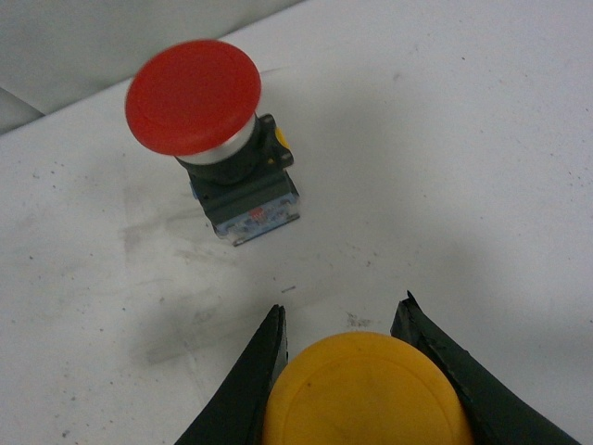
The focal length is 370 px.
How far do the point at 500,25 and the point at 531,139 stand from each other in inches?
2.80

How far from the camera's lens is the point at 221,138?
0.320 feet

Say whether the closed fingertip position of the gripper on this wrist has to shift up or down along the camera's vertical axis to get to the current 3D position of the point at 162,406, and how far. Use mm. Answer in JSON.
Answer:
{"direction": "down", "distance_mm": 48}

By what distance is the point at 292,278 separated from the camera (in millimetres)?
157

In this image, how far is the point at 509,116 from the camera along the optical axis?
171 millimetres

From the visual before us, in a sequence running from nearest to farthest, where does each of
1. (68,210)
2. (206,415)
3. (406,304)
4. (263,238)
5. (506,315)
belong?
(206,415)
(406,304)
(506,315)
(263,238)
(68,210)

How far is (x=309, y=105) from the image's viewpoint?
18.8 centimetres

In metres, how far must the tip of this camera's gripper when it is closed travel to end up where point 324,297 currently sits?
0.052

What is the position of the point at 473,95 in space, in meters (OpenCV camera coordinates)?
(0.086, -0.064, 0.178)

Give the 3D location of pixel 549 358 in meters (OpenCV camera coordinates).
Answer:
(0.092, 0.048, 0.134)

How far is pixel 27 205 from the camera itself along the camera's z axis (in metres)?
0.189

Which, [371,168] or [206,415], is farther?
[371,168]

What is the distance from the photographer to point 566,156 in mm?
161

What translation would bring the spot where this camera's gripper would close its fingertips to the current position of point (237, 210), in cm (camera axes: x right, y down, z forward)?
(-3.0, -2.8, 3.7)

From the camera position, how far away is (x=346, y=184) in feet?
0.555

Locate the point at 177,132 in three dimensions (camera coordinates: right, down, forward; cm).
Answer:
(-3.2, -2.5, 9.7)

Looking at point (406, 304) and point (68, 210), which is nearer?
point (406, 304)

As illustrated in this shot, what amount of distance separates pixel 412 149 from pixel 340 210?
0.045 metres

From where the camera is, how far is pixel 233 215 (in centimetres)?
14.0

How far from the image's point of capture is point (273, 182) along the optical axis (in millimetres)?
132

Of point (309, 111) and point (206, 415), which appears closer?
point (206, 415)

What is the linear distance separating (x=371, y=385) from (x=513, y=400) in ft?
0.082

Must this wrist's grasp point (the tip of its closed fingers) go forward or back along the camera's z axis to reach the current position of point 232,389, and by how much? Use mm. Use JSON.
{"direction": "back", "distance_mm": 32}

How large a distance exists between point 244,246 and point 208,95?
78mm

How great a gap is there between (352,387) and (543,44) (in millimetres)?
203

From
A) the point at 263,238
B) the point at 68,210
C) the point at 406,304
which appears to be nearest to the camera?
the point at 406,304

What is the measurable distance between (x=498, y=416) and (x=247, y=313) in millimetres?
107
